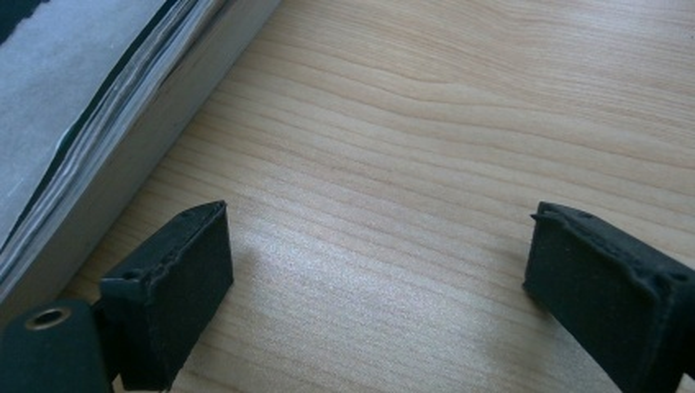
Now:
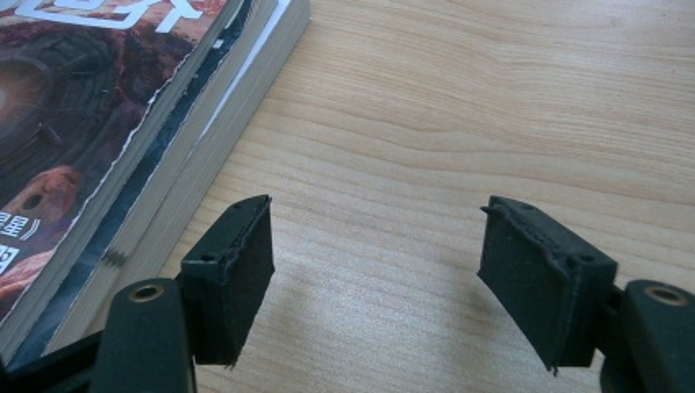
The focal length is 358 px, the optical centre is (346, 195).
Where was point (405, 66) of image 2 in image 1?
[407, 15]
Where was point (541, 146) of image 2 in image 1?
[547, 103]
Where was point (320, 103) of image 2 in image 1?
[313, 47]
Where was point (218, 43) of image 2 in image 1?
out of view
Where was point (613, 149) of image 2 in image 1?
[623, 111]
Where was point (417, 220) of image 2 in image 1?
[409, 169]
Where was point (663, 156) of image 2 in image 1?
[676, 120]
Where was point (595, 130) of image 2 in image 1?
[605, 90]
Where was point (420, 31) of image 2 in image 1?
out of view
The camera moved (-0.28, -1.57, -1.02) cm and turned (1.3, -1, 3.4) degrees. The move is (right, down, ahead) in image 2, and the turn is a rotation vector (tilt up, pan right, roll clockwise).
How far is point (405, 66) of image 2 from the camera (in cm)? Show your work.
Same point in image 1: (407, 15)
Lens distortion: small
Corrected for the turn = (407, 15) rotated by (-1.3, 1, -3.4) degrees = (402, 21)
Disparity in y = 21 - 66 = -45 px
Pixels from centre = 21 - 195 = -174 px
Depth = (focal length * move down - pixels from centre * move ahead) / disparity = (358 * (-1.57) - (-174) * (-1.02)) / (-45) = (-562.06 - 177.48) / (-45) = -739.54 / (-45) = 16.4 cm
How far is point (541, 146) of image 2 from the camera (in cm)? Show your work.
Same point in image 1: (547, 103)
Lens distortion: small
Corrected for the turn = (547, 103) rotated by (-1.3, 1, -3.4) degrees = (548, 99)
Disparity in y = 99 - 146 = -47 px
Pixels from centre = 99 - 195 = -96 px
Depth = (focal length * move down - pixels from centre * move ahead) / disparity = (358 * (-1.57) - (-96) * (-1.02)) / (-47) = (-562.06 - 97.92) / (-47) = -659.98 / (-47) = 14.0 cm
